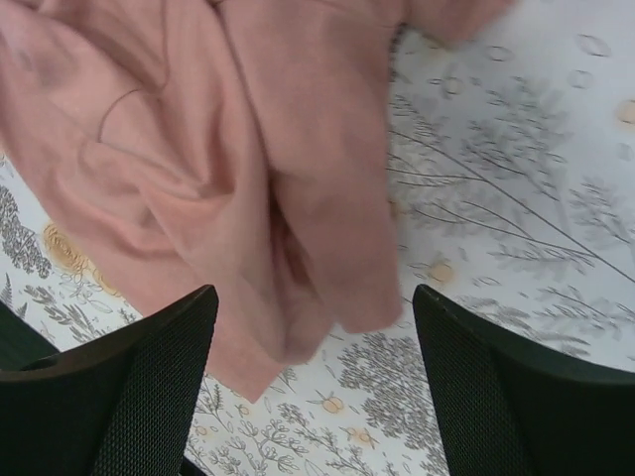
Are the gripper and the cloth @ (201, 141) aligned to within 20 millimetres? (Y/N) N
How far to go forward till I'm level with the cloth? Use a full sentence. Measured along the approach axis, the fingertips are short of the cloth by 57 millimetres.
